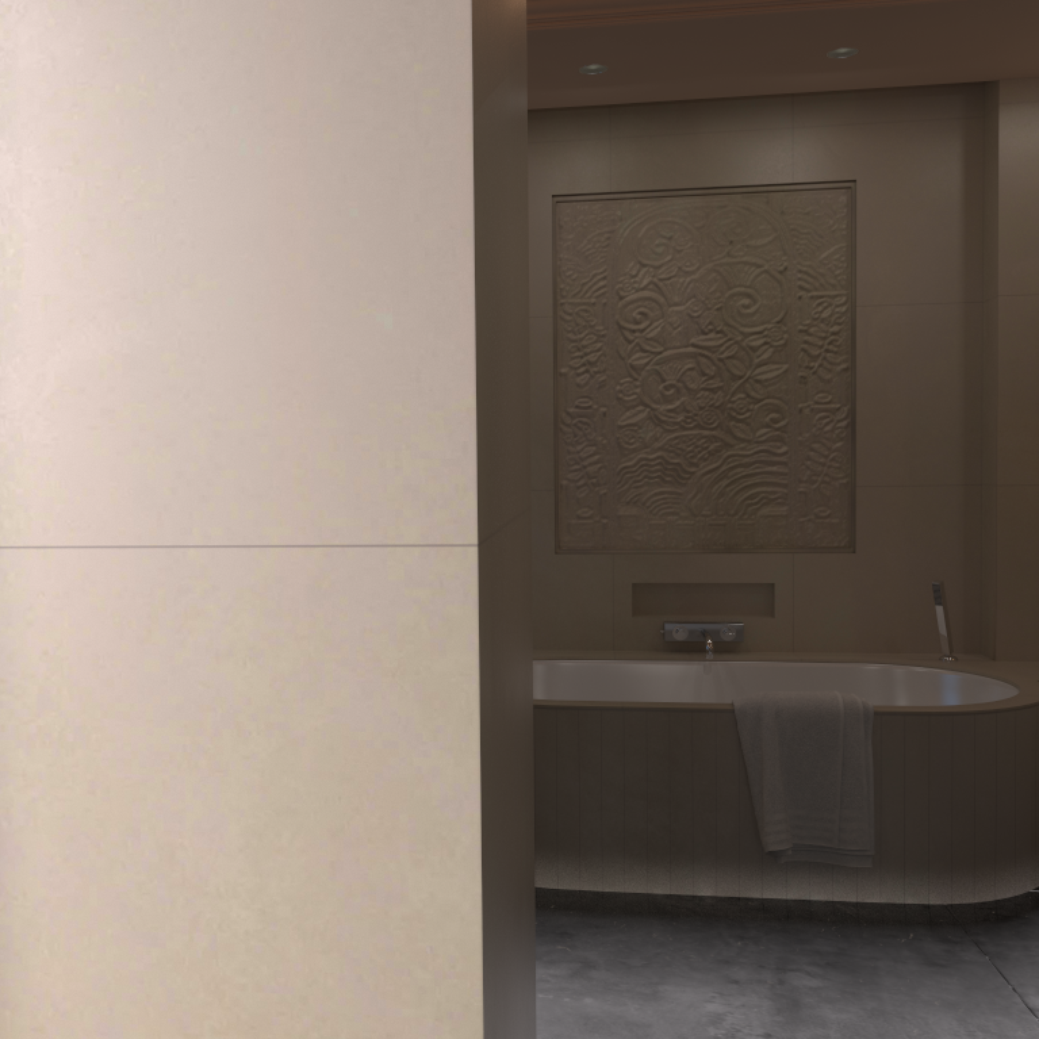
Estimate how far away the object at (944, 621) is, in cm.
411.0
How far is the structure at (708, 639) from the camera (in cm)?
427.6
